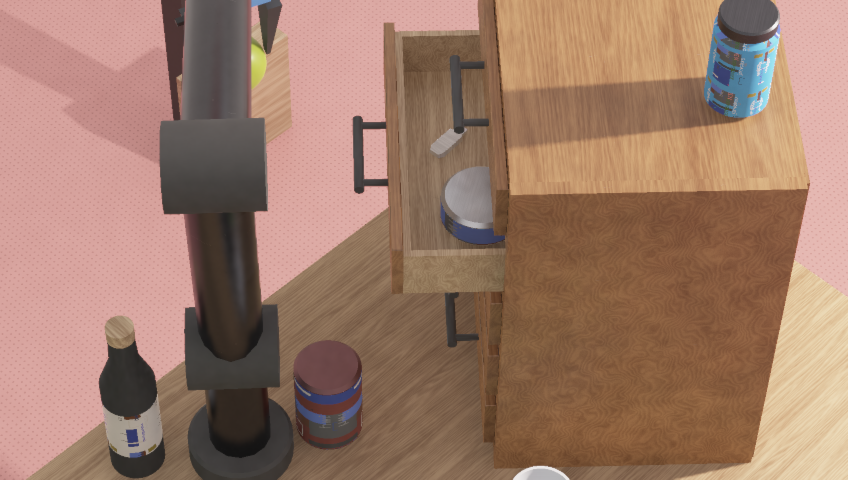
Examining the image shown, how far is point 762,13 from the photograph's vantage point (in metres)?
2.20

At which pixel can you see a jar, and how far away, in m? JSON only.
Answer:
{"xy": [742, 57], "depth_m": 2.200}

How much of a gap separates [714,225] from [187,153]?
519 millimetres

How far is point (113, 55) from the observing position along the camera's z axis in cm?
428.1

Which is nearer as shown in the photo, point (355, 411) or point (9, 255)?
point (355, 411)

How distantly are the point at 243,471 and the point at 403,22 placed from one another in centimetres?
195.9

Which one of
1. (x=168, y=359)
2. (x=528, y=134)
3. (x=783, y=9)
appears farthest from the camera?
(x=783, y=9)

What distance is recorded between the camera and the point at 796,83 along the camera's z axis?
425.3 cm

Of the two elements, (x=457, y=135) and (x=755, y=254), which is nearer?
(x=755, y=254)

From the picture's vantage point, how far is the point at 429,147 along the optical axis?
8.123 feet

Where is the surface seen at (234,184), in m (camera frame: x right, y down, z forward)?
(-0.172, -0.050, 2.111)

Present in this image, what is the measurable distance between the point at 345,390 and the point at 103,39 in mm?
1963

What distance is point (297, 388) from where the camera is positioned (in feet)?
8.22

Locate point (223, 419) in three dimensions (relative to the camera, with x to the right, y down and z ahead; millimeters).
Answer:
(-213, 191, 2466)

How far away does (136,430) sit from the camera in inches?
97.34

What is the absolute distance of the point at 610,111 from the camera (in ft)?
7.46

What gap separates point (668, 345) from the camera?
239.3 centimetres

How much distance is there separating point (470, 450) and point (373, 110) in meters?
1.70
